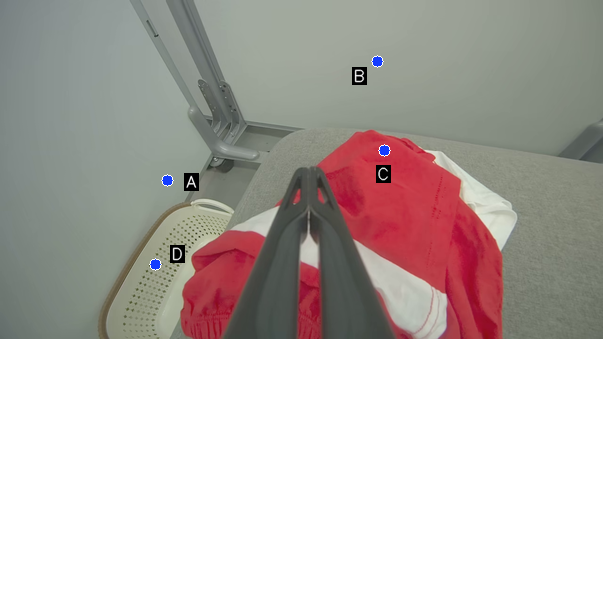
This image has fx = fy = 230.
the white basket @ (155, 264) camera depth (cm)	53.0
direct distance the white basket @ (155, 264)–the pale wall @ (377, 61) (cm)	70.3
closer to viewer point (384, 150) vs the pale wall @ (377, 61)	point (384, 150)
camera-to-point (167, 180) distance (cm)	58.4
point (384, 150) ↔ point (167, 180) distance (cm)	55.8
